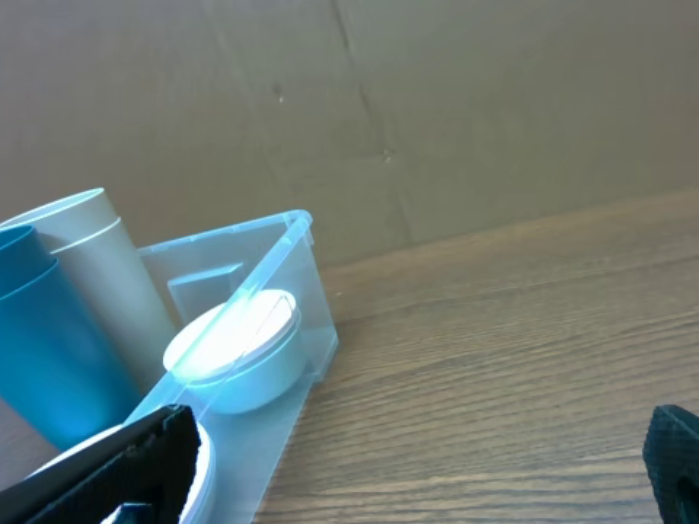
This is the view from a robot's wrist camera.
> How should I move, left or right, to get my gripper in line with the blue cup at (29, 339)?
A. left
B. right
A
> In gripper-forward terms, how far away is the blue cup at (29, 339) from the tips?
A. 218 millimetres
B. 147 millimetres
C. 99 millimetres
A
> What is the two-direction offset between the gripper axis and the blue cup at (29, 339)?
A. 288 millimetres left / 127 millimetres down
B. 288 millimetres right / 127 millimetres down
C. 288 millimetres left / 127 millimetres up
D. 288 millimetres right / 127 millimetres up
A
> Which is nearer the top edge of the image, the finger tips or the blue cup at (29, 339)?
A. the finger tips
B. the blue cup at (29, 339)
B
